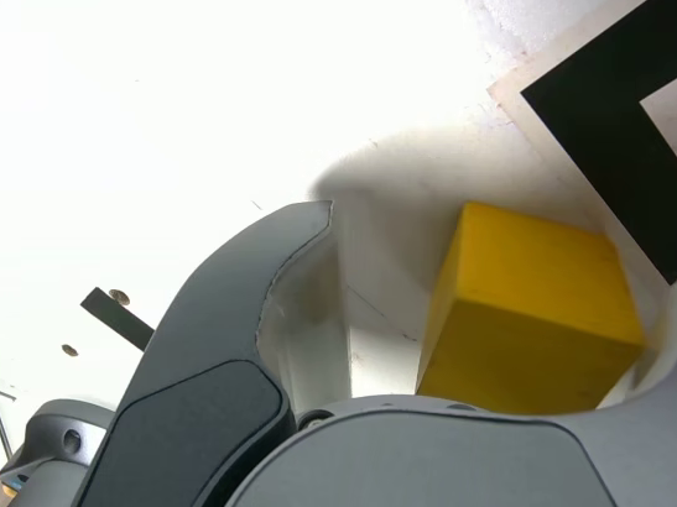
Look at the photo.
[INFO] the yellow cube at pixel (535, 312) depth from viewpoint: 4.0 inches.
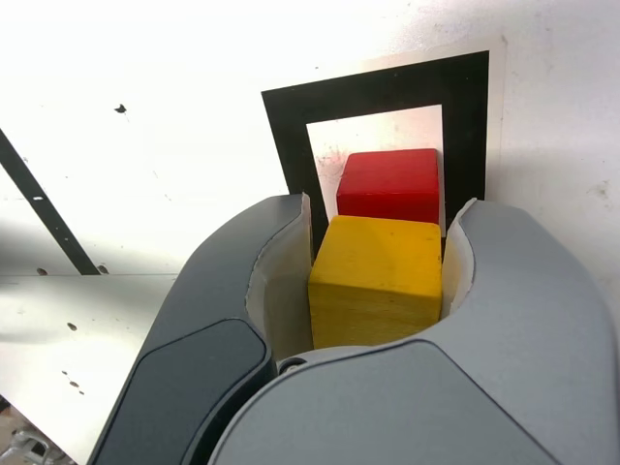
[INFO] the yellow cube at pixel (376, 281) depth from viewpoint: 4.3 inches.
